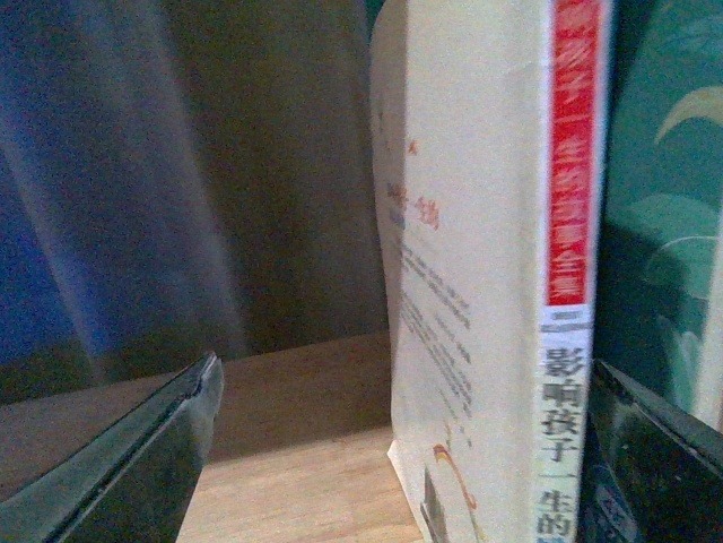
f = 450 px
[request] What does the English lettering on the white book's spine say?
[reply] The spine's lettering is Chinese, not English.
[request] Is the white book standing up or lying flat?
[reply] Standing upright.
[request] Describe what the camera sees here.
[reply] A thick white book with a red and white spine stands on a wooden surface, next to something dark green with pale curved shapes on it. Behind it is a dark grey-blue backdrop, and two dark gripper fingers reach in from the lower left and lower right.
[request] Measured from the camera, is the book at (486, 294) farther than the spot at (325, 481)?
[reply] no
